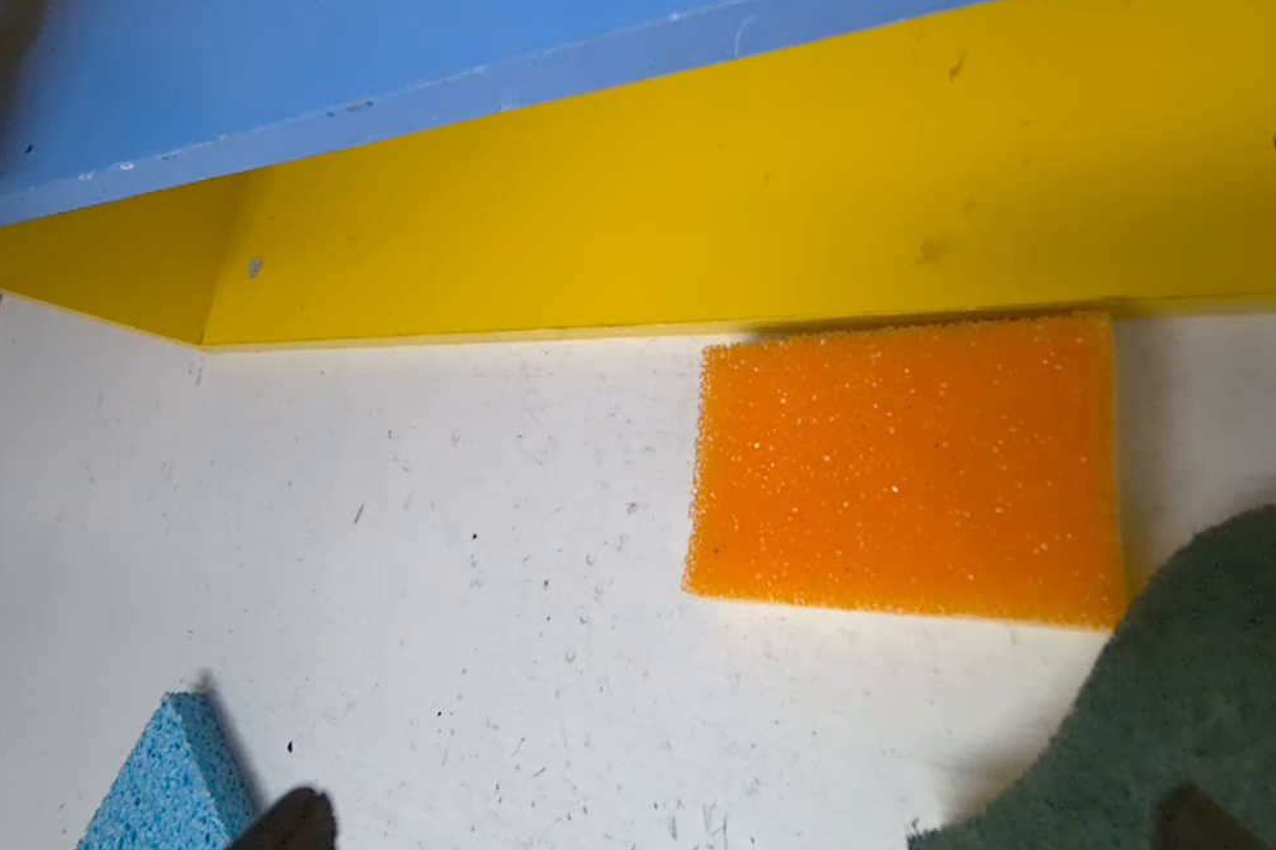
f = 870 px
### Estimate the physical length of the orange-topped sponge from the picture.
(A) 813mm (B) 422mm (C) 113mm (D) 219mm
C

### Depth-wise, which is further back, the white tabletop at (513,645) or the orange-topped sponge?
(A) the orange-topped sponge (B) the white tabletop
B

